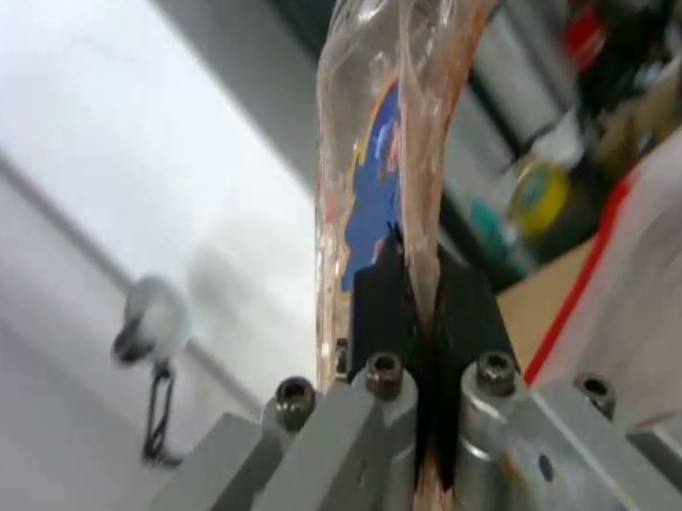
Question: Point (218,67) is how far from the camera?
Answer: around 71.2 cm

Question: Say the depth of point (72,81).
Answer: around 83.7 cm

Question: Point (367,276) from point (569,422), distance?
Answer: around 6.1 cm

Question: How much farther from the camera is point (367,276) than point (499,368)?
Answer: around 3.0 cm

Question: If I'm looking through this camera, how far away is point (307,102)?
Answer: around 78.8 cm

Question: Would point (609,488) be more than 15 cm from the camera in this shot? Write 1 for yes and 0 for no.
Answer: 0

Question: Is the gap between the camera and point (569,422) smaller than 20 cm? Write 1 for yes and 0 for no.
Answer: 1

